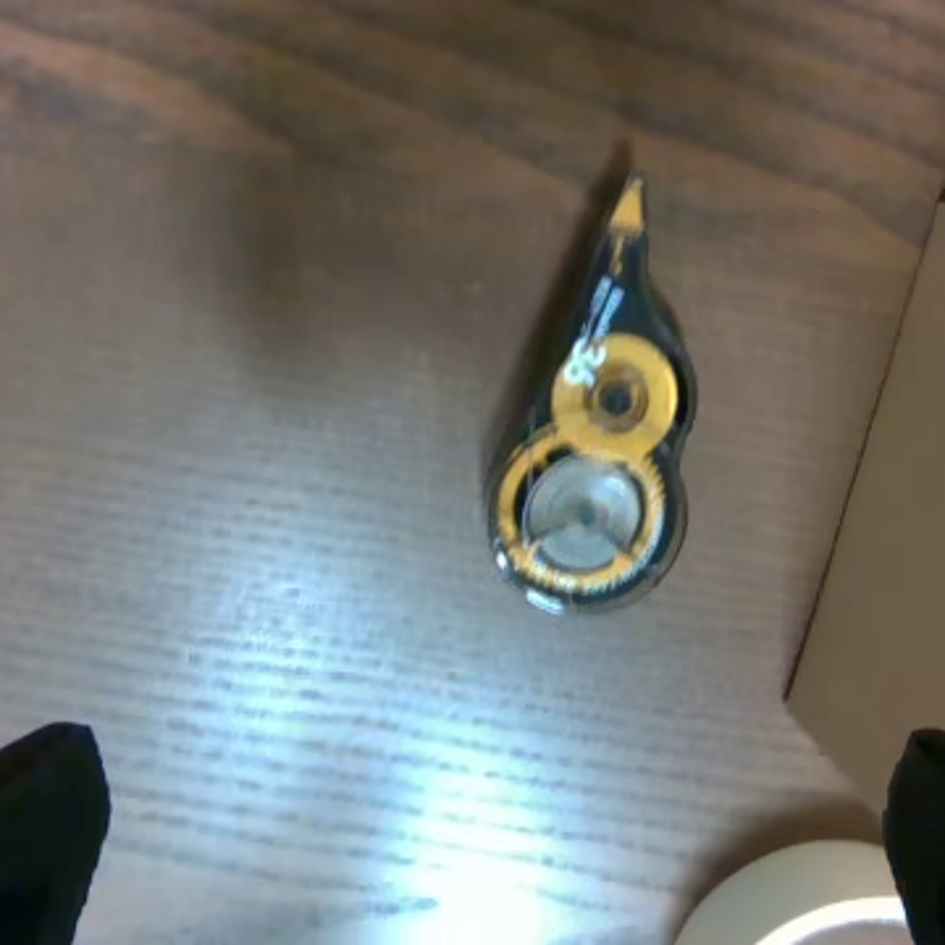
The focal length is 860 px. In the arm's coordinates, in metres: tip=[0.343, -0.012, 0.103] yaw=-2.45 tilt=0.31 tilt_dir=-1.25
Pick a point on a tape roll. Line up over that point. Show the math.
Tape roll: at (812, 891)
Where the gripper would land: (431, 534)
Error right in the image ≈ 0.097 m
Error up in the image ≈ -0.093 m
Image right, in the arm's axes = (cos(yaw), sin(yaw)) = (cos(-2.45), sin(-2.45)) = (-0.770, -0.638)
Image up, in the arm's axes = (-sin(yaw), cos(yaw)) = (0.638, -0.770)
Move = error right * image right + error up * image up = 0.097 * (-0.770, -0.638) + (-0.093) * (0.638, -0.770) = (-0.134, 0.010) m
Goal = tip + move = (0.343, -0.012) + (-0.134, 0.010) = (0.209, -0.002) m
Distance to move = sqrt((-0.134)^2 + 0.010^2) = 0.134 m
Lined up to begin with (within 0.02 m)? 0.134 >= 0.02, so no
